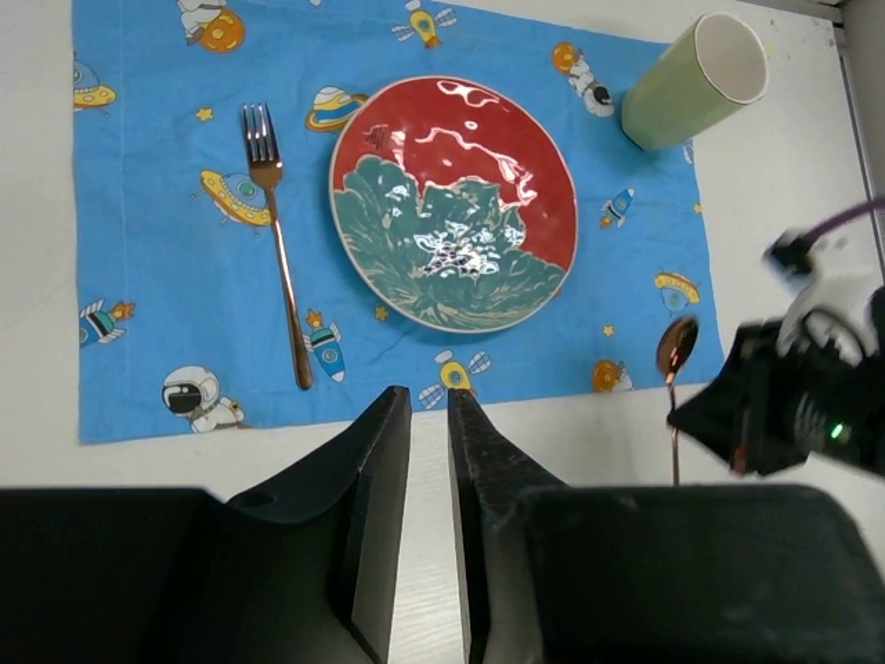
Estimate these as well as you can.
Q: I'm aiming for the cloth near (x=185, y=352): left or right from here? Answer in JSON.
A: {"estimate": "left"}
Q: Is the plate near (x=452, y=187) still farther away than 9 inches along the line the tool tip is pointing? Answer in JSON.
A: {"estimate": true}
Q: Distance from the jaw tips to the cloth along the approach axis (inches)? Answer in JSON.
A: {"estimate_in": 5.7}
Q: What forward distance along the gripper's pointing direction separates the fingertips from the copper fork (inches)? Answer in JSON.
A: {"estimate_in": 11.1}
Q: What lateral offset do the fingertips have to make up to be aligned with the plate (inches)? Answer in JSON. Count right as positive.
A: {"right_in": 0.5}
